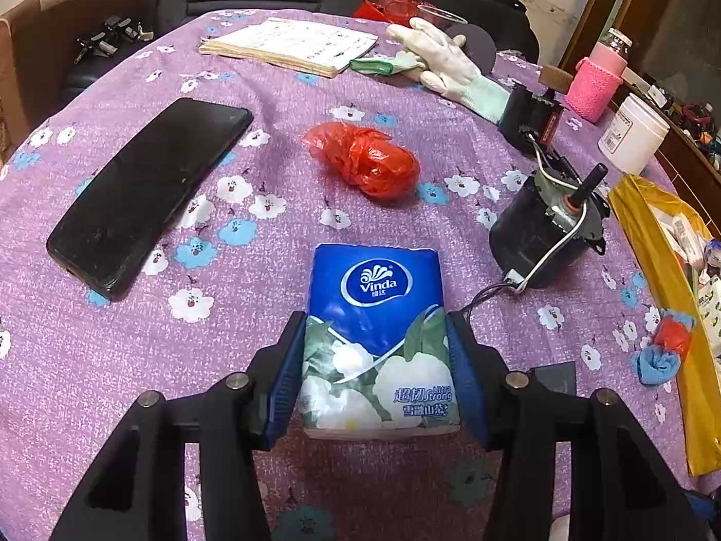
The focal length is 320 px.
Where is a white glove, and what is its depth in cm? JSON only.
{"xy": [450, 74], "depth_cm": 32.2}
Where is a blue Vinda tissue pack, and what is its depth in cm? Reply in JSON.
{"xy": [376, 360], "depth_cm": 9.9}
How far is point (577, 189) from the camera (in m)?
0.15
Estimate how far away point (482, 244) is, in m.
0.19
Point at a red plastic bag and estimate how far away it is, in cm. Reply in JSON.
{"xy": [382, 169], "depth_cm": 17.4}
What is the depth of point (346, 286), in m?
0.11
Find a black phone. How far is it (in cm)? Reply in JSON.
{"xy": [111, 227], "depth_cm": 12.8}
